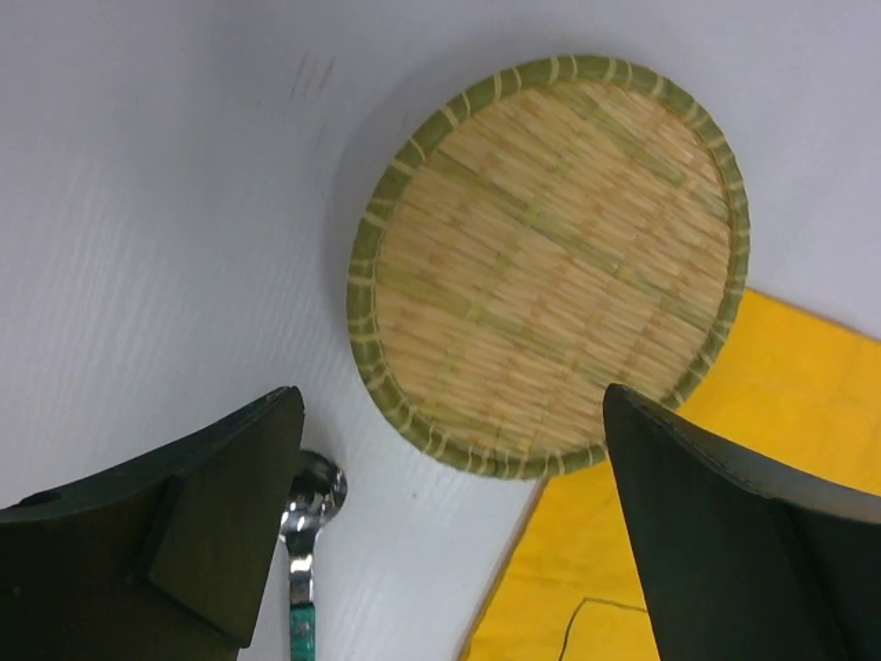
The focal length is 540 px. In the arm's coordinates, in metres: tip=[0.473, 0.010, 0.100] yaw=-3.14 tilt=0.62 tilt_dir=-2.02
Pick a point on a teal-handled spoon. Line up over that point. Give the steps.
Teal-handled spoon: at (317, 495)
Where the gripper would land: (401, 327)
Offset right in the image: about -0.039 m
Offset up in the image: about -0.068 m
Image right, in the arm's axes = (cos(yaw), sin(yaw)) = (cos(-3.14), sin(-3.14)) = (-1.000, -0.002)
Image up, in the arm's axes = (-sin(yaw), cos(yaw)) = (0.002, -1.000)
Move = offset right * image right + offset up * image up = -0.039 * (-1.000, -0.002) + (-0.068) * (0.002, -1.000) = (0.039, 0.068) m
Goal = tip + move = (0.473, 0.010) + (0.039, 0.068) = (0.512, 0.078) m
Length of the move = sqrt(0.039^2 + 0.068^2) = 0.078 m
Lined up to begin with (within 0.02 m)? 0.078 >= 0.02, so no
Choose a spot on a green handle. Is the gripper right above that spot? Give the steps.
Green handle: at (300, 613)
Where the gripper would land: (401, 327)
Offset right in the image: about -0.052 m
Offset up in the image: about -0.145 m
Image right, in the arm's axes = (cos(yaw), sin(yaw)) = (cos(-3.14), sin(-3.14)) = (-1.000, -0.002)
Image up, in the arm's axes = (-sin(yaw), cos(yaw)) = (0.002, -1.000)
Move = offset right * image right + offset up * image up = -0.052 * (-1.000, -0.002) + (-0.145) * (0.002, -1.000) = (0.052, 0.145) m
Goal = tip + move = (0.473, 0.010) + (0.052, 0.145) = (0.525, 0.155) m
Length of the move = sqrt(0.052^2 + 0.145^2) = 0.154 m
Lined up (within 0.02 m)? 0.154 >= 0.02, so no
